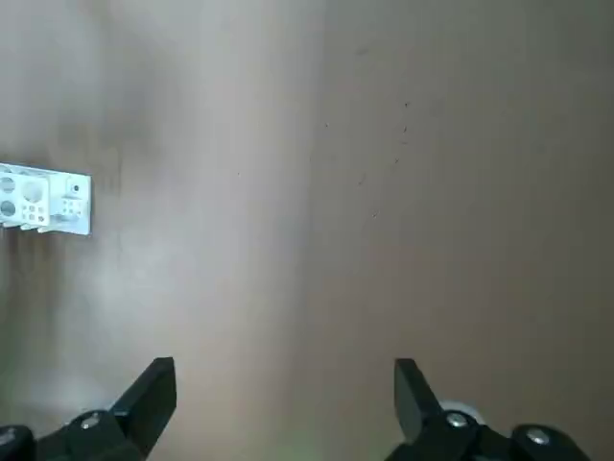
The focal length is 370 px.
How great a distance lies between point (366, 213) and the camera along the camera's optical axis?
1.896 ft

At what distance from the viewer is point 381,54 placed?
534mm

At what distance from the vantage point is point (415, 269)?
1.926 ft

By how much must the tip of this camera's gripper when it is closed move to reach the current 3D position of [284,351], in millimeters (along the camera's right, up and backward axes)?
(-32, -148, -476)

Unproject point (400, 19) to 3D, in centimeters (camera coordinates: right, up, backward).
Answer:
(13.1, 30.2, -52.4)

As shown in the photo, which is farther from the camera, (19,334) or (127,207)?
(19,334)

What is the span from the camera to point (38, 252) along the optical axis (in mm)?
637

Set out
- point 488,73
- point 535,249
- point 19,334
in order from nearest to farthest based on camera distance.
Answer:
point 488,73
point 535,249
point 19,334

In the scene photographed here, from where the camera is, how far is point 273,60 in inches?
21.59

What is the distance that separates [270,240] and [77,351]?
0.417 meters

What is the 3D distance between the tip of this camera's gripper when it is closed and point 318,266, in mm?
445

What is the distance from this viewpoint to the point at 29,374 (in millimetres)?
684

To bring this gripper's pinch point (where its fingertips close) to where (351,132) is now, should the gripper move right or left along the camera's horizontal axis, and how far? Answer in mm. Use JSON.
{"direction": "right", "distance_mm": 74}

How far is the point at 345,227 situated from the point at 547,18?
401 millimetres

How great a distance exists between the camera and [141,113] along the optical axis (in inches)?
22.81

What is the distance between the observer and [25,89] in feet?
1.927

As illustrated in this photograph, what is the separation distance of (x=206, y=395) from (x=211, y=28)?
0.606 metres

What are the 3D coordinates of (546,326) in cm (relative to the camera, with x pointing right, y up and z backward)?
(37.9, -14.9, -58.6)

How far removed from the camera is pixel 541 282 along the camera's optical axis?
574mm

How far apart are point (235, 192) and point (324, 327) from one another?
265mm

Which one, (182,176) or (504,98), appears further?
(182,176)

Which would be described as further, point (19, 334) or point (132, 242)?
point (19, 334)

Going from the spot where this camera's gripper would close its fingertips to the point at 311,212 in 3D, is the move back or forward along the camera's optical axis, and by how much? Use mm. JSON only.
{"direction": "forward", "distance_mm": 429}

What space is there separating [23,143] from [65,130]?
78 mm

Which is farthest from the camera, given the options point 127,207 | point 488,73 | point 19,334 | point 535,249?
point 19,334

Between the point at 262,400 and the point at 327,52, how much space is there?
0.582 meters

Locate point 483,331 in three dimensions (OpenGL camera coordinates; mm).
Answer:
(282, -161, -596)
